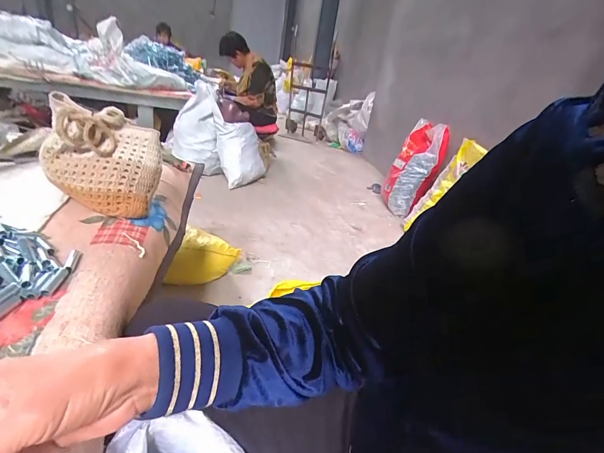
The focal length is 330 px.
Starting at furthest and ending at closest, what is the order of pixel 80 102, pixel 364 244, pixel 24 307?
pixel 80 102, pixel 364 244, pixel 24 307

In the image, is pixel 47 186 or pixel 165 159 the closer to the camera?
pixel 47 186

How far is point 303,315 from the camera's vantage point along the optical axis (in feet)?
1.042

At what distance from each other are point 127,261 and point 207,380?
0.948ft

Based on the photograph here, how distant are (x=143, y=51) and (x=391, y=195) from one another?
2.099 meters

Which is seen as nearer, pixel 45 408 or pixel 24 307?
pixel 45 408

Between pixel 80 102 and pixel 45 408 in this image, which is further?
pixel 80 102

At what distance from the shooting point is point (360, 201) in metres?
2.427

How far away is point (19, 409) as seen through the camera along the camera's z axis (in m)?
0.180

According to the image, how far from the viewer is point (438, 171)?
2188 millimetres

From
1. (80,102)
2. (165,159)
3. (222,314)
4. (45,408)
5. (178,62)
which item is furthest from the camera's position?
(178,62)

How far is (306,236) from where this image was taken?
176.8 centimetres

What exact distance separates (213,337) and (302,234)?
4.939 ft

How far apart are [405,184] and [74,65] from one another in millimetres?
2353

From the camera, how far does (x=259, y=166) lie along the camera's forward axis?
2.355m

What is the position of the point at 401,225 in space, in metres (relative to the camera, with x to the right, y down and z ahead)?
(0.686, -0.008, 2.267)

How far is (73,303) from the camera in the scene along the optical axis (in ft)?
1.235

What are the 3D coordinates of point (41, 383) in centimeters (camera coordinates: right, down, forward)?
(-15.3, 9.3, 19.3)

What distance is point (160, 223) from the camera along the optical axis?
2.014ft

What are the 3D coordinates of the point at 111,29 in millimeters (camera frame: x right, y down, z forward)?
(-1060, -1092, 1820)

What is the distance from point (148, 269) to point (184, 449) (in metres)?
0.247

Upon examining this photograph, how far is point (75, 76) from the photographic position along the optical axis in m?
2.060

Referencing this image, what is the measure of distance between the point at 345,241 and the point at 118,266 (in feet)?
4.826
